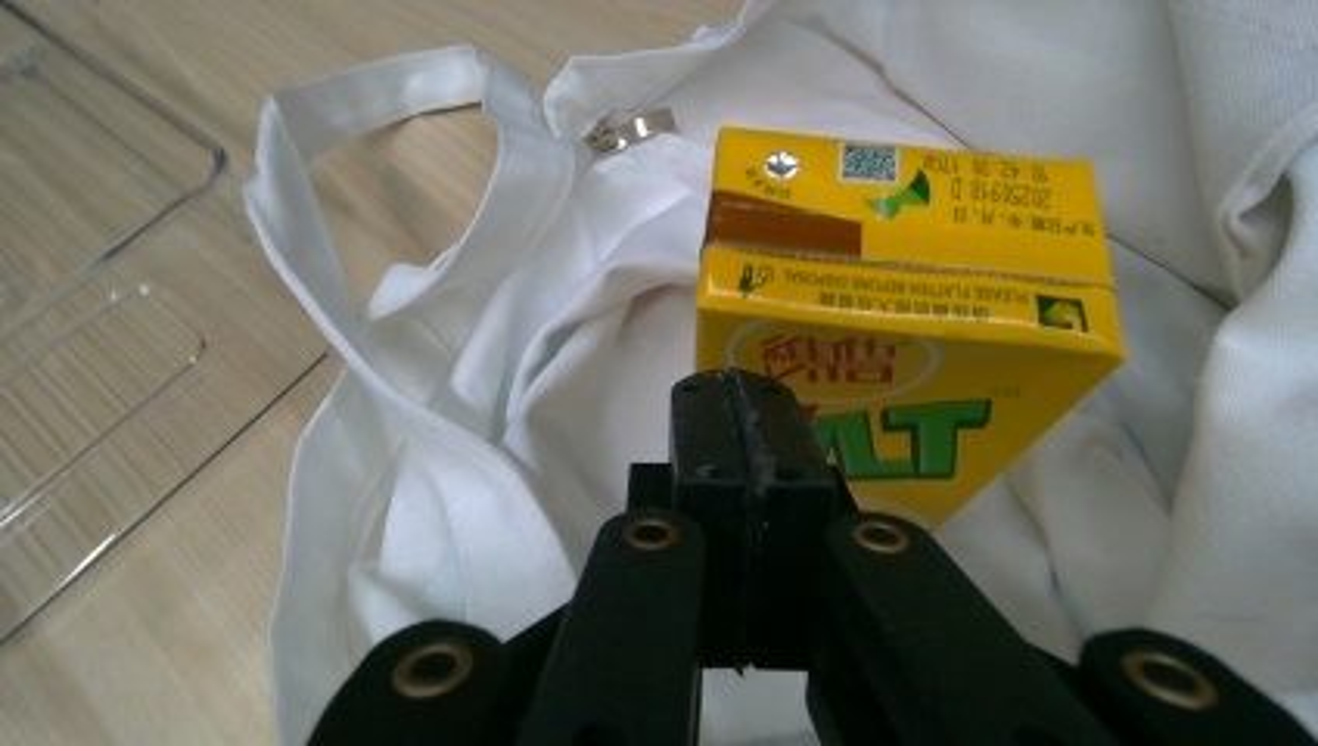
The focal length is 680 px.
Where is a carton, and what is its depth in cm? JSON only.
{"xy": [903, 312], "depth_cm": 10.1}
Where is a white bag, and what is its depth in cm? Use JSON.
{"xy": [514, 405], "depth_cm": 18.5}
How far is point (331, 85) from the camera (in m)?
0.26
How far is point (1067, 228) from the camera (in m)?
0.11
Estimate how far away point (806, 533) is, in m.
0.07
